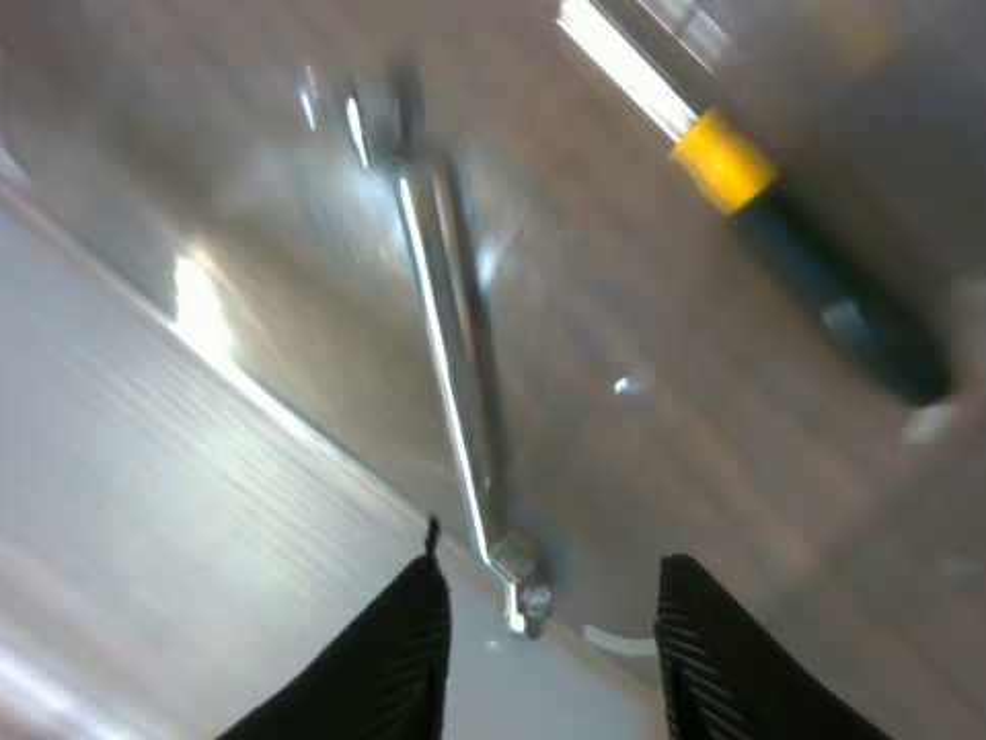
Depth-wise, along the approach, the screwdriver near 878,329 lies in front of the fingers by 4.0 inches.
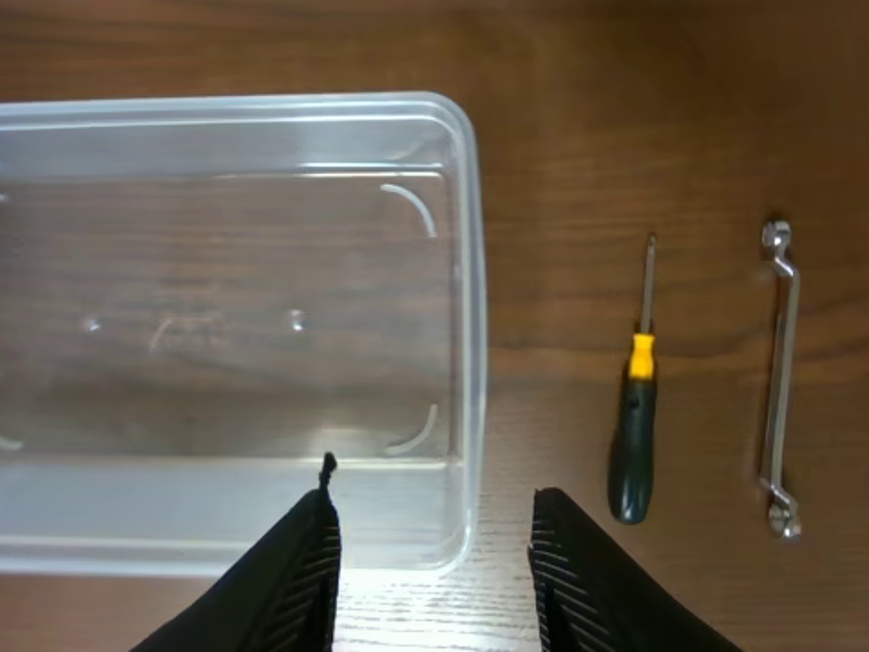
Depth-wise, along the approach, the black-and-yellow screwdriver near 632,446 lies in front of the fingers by 6.9 inches.
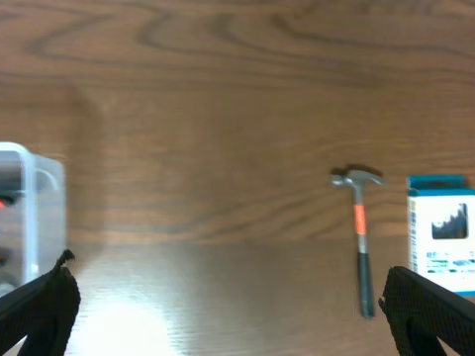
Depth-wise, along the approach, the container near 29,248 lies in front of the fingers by 6.4 inches.
